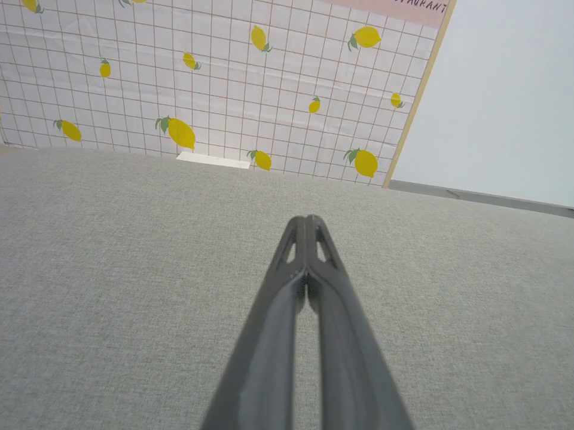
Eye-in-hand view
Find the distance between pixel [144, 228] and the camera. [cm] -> around 29.0 cm
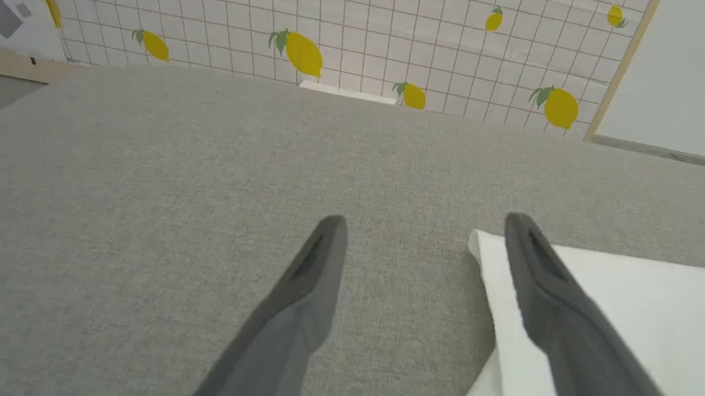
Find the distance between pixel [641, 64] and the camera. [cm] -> around 93.8 cm
